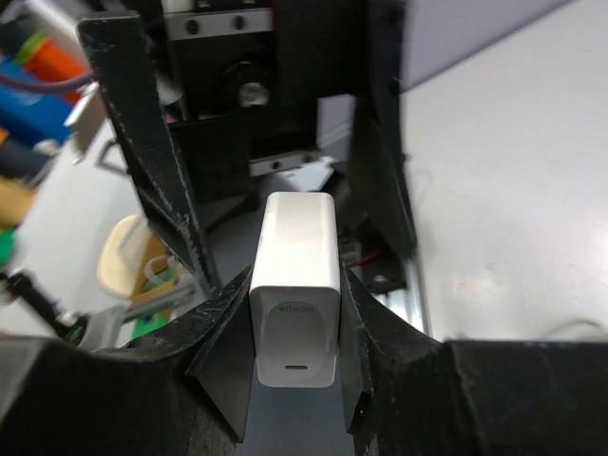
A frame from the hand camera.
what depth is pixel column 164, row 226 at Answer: About 0.178 m from the camera.
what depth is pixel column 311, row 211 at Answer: About 0.148 m from the camera.
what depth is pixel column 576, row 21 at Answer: About 0.548 m from the camera.
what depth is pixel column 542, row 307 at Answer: About 0.399 m from the camera.
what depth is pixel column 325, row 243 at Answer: About 0.131 m from the camera.
